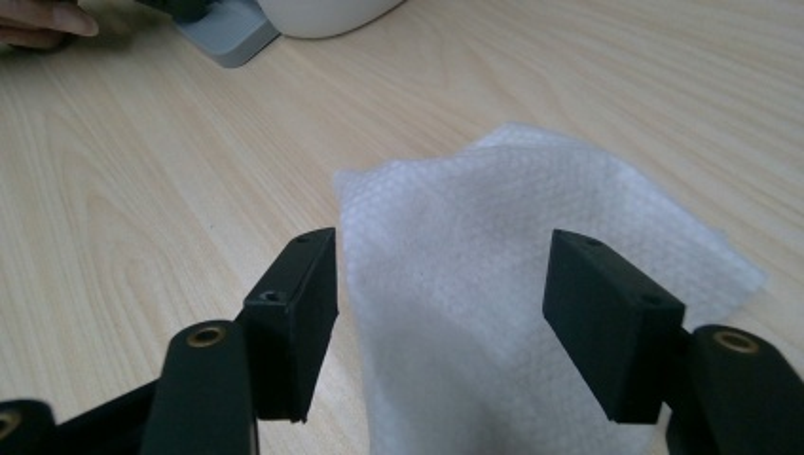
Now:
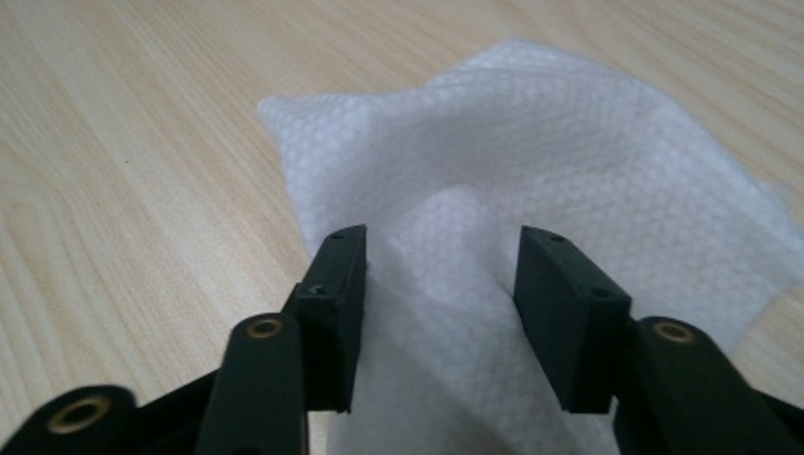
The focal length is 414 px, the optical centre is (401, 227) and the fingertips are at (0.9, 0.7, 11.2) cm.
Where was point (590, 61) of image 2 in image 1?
[568, 138]
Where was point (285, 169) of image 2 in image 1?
[342, 221]
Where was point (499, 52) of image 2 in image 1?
[500, 134]
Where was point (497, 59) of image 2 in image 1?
[498, 140]
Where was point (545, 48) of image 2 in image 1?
[534, 129]
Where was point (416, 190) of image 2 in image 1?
[443, 237]
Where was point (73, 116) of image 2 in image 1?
[171, 192]
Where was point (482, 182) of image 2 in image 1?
[496, 233]
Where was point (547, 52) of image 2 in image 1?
[535, 132]
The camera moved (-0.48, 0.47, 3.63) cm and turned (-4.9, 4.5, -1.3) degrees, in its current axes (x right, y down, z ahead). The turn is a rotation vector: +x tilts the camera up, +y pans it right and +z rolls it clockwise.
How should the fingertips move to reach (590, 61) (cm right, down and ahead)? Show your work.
Match in image 1: (568, 138)
Lens distortion: small
With the camera's turn undone = (568, 138) rotated by (4.9, -4.5, 1.3) degrees = (537, 107)
Shift in x = 537 − 590 = -53 px
Pixels from centre = 537 − 401 = 136 px
Depth = (focal length × move right − pixels from centre × move ahead) / shift = (414 × (-0.48) − 136 × 3.63) / (-53) = (-198.72 − 493.68) / (-53) = -692.4 / (-53) = 13.1 cm
Right of the camera = (x − centre x) × depth / focal length = (590 − 401) × 13.1 / 414 = 6.0 cm
Down from the camera = (y − centre y) × depth / focal length = (61 − 227) × 13.1 / 414 = -5.3 cm
From the fingertips = (right, down, depth) − fingertips = (6.0, -5.3, 13.1) − (0.9, 0.7, 11.2) = (5.1, -6.0, 1.9) cm
Would closing now pinch that exact spot? no
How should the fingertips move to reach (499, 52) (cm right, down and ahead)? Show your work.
Match in image 1: (500, 134)
Lens distortion: small
With the camera's turn undone = (500, 134) rotated by (4.9, -4.5, 1.3) degrees = (471, 100)
Shift in y = 100 − 52 = 48 px
Pixels from centre = 100 − 227 = -127 px
Depth = (focal length × move down − pixels from centre × move ahead) / shift = (414 × 0.47 − (-127) × 3.63) / 48 = (194.58 − (-461.01)) / 48 = 655.59 / 48 = 13.7 cm
Right of the camera = (x − centre x) × depth / focal length = (499 − 401) × 13.7 / 414 = 3.2 cm
Down from the camera = (y − centre y) × depth / focal length = (52 − 227) × 13.7 / 414 = -5.8 cm
From the fingertips = (right, down, depth) − fingertips = (3.2, -5.8, 13.7) − (0.9, 0.7, 11.2) = (2.3, -6.5, 2.5) cm
Would closing now pinch that exact spot? no
